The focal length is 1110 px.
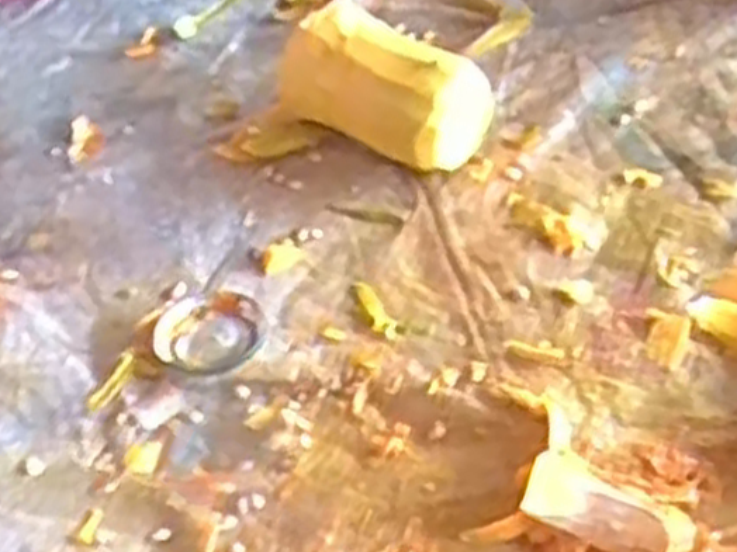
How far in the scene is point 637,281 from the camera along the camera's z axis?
2.196ft

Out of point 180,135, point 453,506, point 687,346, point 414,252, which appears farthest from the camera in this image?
point 180,135

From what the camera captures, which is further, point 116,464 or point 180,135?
point 180,135

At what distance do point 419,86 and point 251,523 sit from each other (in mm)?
288

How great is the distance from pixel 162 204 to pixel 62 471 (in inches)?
8.22

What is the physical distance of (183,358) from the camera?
0.65 m

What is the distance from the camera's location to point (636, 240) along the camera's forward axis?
692 mm

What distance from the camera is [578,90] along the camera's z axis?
0.80 m

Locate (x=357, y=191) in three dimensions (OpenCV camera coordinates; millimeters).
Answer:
(-7, -58, 755)

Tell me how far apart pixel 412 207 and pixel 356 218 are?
0.128 feet

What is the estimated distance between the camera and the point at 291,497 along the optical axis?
59.0 cm

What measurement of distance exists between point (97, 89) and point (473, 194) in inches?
12.22

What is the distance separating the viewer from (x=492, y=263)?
69.0 centimetres

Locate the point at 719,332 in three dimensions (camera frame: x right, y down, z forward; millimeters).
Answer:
(202, 32, 635)

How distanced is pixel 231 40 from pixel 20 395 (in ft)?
1.15

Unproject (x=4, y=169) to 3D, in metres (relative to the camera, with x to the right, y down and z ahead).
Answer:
(-0.260, -0.077, 0.793)

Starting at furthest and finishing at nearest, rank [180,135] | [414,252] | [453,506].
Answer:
[180,135]
[414,252]
[453,506]

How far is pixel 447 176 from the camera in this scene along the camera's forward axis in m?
0.74

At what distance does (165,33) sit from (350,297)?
320 mm

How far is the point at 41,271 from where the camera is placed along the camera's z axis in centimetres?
72.0

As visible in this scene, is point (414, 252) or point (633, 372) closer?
point (633, 372)

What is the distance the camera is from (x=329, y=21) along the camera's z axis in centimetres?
74.3
